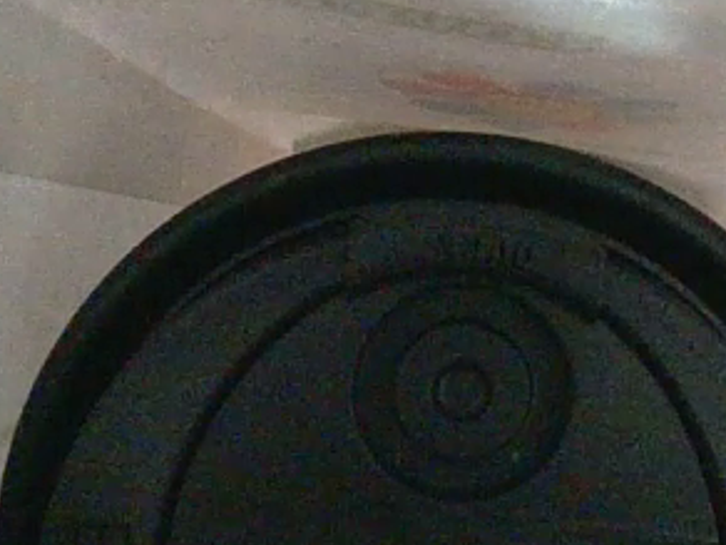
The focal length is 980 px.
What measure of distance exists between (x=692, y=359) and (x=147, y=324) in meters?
0.05

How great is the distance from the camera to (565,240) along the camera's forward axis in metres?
0.08

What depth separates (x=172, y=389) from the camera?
82 millimetres

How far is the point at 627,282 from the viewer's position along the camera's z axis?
0.266ft

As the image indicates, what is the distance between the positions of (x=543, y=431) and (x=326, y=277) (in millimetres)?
22

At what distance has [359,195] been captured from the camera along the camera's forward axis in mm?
90

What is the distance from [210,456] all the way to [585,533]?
0.03m

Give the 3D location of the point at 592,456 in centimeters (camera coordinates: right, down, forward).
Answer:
(1.9, 1.5, 8.0)

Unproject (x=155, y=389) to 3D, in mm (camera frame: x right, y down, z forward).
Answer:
(-17, 10, 82)

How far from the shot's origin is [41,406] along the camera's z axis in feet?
0.29

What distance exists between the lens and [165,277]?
0.295 ft

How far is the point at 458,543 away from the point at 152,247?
0.123 ft

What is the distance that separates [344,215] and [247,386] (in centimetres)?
1.7

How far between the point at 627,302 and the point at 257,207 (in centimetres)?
3.4

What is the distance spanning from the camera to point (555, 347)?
81mm

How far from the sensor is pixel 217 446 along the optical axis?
82mm

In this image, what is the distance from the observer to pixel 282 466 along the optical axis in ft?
0.27

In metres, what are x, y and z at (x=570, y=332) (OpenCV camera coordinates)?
(0.017, 0.005, 0.081)
